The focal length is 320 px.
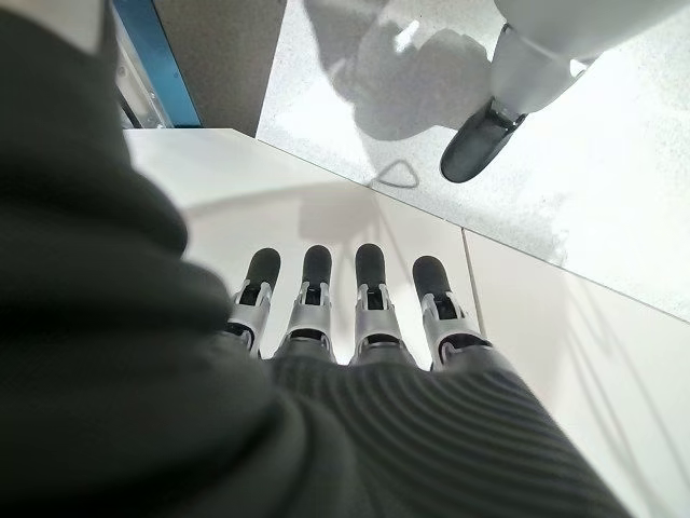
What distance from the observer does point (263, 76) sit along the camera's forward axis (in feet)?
1.808

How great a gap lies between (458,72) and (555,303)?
336 millimetres

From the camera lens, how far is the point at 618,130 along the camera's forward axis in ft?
1.353

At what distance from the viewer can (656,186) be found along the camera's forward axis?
0.413m

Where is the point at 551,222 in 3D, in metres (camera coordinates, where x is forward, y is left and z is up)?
(0.468, -0.343, 0.056)

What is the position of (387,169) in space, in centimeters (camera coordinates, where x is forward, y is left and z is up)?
(52.3, -11.6, 14.9)

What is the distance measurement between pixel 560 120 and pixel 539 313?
0.981 feet

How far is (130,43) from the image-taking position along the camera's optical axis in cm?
33.3

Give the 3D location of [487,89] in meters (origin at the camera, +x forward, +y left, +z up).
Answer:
(0.449, -0.240, 0.242)

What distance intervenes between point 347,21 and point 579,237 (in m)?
0.466

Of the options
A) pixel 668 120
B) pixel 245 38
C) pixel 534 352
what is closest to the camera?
pixel 534 352

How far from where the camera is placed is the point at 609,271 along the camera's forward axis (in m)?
0.461

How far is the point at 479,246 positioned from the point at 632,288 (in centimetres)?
25.7

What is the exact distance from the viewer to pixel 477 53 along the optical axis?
438mm

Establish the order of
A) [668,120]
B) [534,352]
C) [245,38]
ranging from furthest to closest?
[245,38] → [668,120] → [534,352]

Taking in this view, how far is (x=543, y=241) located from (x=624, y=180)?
12.0cm

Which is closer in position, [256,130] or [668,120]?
[668,120]

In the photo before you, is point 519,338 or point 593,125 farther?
point 593,125

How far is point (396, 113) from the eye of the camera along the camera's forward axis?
0.497 m

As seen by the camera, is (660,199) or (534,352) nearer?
(534,352)

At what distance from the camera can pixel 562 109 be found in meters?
0.427

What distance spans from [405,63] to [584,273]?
409mm

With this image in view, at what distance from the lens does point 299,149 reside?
0.566m
